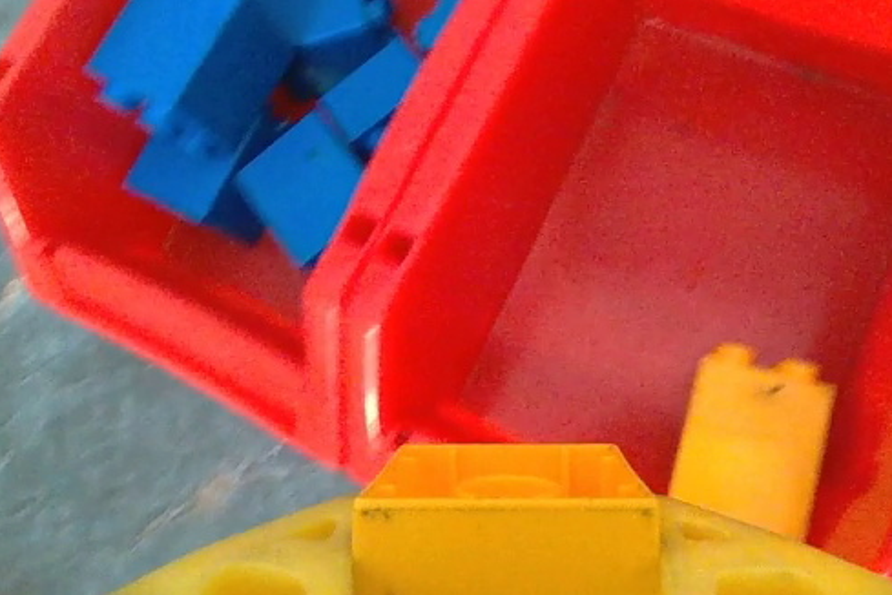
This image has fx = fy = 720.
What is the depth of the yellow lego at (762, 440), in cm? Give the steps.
True size ≈ 3.2 cm
Edges: (687, 422), (821, 455)
Apparent size = √((821 - 687)² + (455 - 422)²) = 138 px
Depth = focal length · true size / apparent size = 720 · 3.2 / 138 = 16.7 cm
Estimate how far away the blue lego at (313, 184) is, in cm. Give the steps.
True size ≈ 3.3 cm
Edges: (266, 225), (351, 153)
Apparent size = √((351 - 266)² + (225 - 153)²) = 111 px
Depth = focal length · true size / apparent size = 720 · 3.3 / 111 = 21.4 cm
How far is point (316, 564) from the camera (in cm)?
7.1
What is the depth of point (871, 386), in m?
0.172
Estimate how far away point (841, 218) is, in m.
0.210
